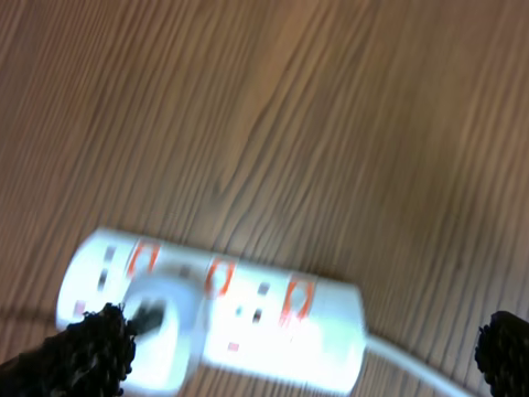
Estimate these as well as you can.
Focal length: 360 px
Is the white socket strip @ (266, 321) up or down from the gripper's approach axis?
Move the gripper down.
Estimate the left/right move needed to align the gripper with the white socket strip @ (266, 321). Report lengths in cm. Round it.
Probably 3 cm left.
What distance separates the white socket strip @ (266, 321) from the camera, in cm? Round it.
Looks like 23 cm.
